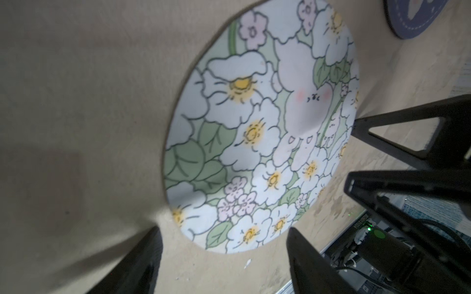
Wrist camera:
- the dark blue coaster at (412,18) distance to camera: 5.5 inches
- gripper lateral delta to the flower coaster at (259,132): right: 0.7 inches
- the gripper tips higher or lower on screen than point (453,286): higher
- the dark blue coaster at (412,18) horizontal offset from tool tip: right: 6.0 inches
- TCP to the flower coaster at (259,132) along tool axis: 1.3 inches
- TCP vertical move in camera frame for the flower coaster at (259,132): up
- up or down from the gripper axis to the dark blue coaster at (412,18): up
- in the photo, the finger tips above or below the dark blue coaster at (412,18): below
